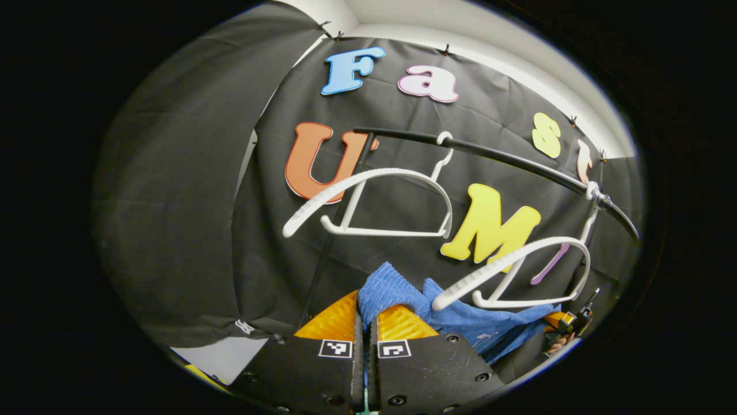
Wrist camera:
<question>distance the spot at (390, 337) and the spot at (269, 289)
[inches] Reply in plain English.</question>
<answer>It comes to 32.5 inches.</answer>
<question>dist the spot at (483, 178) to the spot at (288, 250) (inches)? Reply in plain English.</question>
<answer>Looks like 28.5 inches.</answer>
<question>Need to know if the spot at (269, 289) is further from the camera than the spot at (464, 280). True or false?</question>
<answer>True.</answer>
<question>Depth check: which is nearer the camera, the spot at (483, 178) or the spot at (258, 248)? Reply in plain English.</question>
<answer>The nearer one is the spot at (483, 178).</answer>
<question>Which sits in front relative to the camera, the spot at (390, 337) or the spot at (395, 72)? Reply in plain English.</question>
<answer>The spot at (390, 337) is closest.</answer>
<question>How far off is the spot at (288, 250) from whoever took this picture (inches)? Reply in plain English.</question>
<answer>Roughly 24.1 inches from the viewpoint.</answer>
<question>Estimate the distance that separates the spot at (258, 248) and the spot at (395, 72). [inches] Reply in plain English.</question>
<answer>Around 37.6 inches, point to point.</answer>
